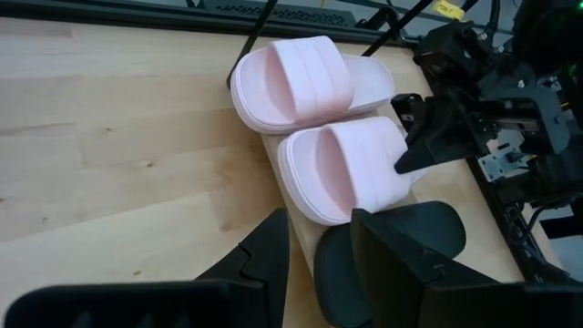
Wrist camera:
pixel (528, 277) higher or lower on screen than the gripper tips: Lower.
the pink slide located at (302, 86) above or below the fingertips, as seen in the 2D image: Above.
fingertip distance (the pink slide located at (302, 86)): 8 inches.
